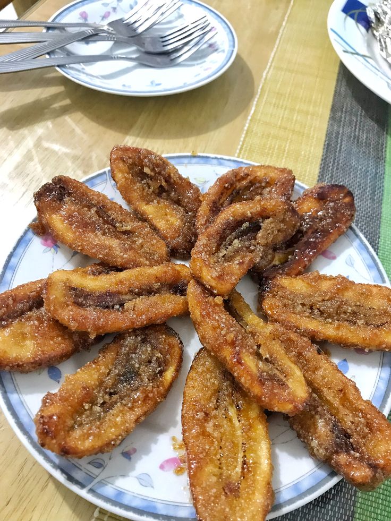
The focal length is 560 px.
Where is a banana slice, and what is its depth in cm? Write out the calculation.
Pixel: (117, 298)
Opposite edges: (44, 303), (186, 291)
Size in the image = √((186 - 44)² + (303 - 291)²) = 143 px
Physical size ≈ 8.4 cm
Depth = focal length · physical size / size in the image = 560 · 8.4 / 143 = 32.9 cm
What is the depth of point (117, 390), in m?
0.308
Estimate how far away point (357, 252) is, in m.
0.382
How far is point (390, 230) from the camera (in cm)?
43.8
